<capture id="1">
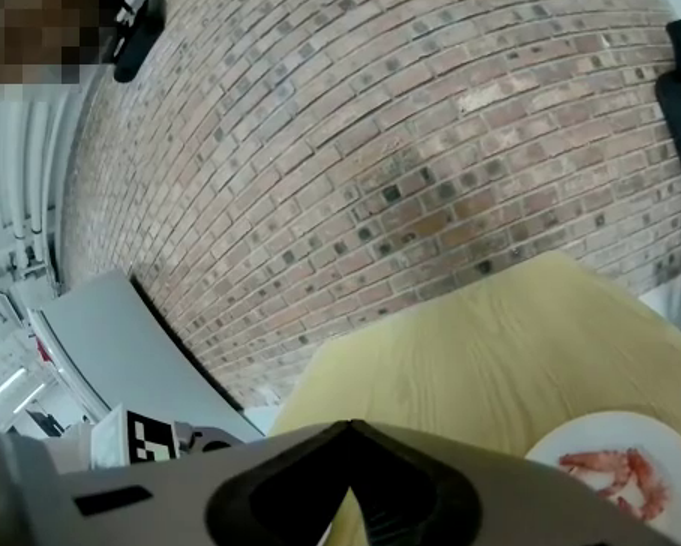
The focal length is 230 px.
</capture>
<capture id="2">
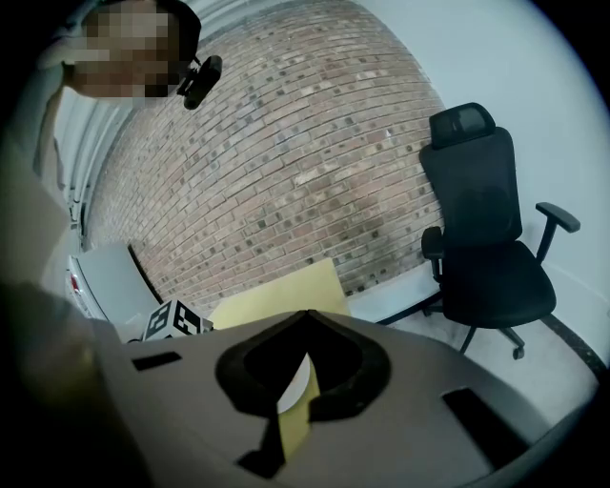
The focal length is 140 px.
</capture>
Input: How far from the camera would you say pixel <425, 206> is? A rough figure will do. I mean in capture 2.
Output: The z-distance from the camera to pixel <425, 206> is 68 cm.
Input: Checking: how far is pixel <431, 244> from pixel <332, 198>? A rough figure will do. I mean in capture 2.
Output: The real-world distance between pixel <431, 244> and pixel <332, 198> is approximately 48 cm.
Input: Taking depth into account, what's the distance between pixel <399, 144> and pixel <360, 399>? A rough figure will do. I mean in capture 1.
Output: Pixel <399, 144> and pixel <360, 399> are 59 cm apart.
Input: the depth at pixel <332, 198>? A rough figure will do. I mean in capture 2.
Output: The photo places pixel <332, 198> at a depth of 70 cm.
